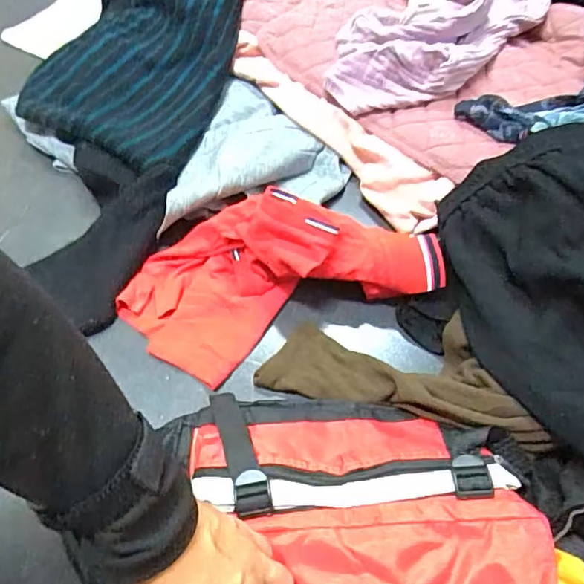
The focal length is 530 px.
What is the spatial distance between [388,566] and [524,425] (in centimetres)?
17.8

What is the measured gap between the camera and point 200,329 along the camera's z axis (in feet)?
1.989

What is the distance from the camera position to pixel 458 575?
1.361ft

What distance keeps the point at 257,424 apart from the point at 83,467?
0.244 metres

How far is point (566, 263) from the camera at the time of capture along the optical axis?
505 mm

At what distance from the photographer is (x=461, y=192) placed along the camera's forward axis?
62.4 cm

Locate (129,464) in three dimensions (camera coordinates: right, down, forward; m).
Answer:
(-0.092, 0.098, 0.303)

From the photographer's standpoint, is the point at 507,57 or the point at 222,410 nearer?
the point at 222,410

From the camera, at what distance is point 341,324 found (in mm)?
620

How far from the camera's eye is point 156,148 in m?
0.724

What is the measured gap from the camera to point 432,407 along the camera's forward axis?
20.22 inches

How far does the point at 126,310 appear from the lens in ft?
2.019

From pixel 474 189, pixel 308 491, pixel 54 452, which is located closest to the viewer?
pixel 54 452

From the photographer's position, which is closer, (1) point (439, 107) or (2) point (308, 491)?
(2) point (308, 491)

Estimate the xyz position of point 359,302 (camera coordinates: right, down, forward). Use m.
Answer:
(0.080, 0.012, 0.632)

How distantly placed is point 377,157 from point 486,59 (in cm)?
22.2

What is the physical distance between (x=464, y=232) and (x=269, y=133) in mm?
311

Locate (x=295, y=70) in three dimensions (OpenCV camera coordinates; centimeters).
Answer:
(0.5, -33.6, 80.9)

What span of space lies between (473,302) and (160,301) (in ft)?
1.163

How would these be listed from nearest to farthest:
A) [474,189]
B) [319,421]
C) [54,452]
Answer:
[54,452] < [319,421] < [474,189]

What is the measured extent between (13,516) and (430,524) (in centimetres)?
38.7

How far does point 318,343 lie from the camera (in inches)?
22.98

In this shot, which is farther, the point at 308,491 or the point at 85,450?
the point at 308,491
